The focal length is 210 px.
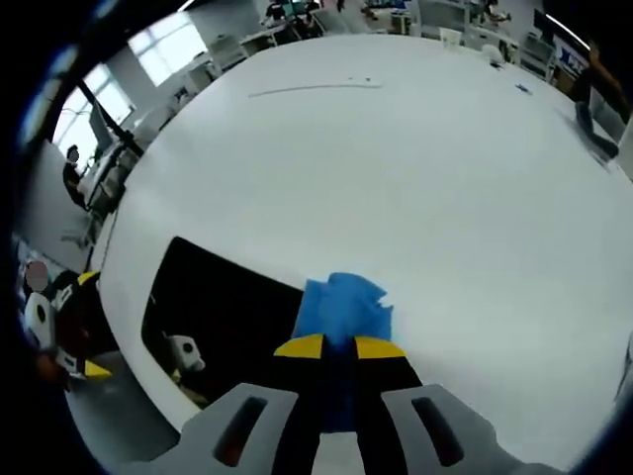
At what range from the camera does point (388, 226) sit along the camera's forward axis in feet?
0.570

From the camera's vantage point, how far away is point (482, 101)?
0.754ft

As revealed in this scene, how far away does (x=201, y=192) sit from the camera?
0.251m

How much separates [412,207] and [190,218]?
0.883ft

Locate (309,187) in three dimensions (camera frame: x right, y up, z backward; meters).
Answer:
(-0.020, 0.056, -0.208)

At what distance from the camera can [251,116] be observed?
12.37 inches

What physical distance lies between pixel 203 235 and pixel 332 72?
0.410 metres

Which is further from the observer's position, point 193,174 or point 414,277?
point 193,174

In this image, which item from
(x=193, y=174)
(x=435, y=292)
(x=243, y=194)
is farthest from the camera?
(x=193, y=174)

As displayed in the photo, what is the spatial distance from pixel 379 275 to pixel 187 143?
0.471 m

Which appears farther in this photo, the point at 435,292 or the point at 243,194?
the point at 243,194

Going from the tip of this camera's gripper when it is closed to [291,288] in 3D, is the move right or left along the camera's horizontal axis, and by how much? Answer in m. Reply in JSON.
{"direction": "left", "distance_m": 0.041}

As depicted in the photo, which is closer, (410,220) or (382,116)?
(410,220)

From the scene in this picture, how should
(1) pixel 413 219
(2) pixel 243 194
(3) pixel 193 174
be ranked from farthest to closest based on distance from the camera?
1. (3) pixel 193 174
2. (2) pixel 243 194
3. (1) pixel 413 219

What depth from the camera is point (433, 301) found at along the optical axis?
0.462 feet

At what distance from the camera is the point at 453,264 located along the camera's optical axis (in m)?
0.148

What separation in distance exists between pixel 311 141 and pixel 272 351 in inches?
9.31

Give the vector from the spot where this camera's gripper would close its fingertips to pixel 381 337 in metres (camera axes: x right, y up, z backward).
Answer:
(0.019, -0.001, 0.017)

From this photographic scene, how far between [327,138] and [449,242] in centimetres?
18.5

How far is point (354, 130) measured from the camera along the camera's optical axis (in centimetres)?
23.4

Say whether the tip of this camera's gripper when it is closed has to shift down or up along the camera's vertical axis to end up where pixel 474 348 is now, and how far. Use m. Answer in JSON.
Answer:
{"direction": "down", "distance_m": 0.028}

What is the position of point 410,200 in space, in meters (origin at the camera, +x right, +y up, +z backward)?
(0.076, 0.038, -0.179)

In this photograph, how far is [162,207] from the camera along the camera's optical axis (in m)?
0.270

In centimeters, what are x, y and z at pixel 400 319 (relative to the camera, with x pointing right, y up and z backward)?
(5.3, -5.8, -14.2)

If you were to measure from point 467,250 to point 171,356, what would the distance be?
31.7 centimetres

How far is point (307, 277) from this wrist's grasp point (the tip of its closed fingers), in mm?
57

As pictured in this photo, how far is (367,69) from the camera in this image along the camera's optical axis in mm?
325
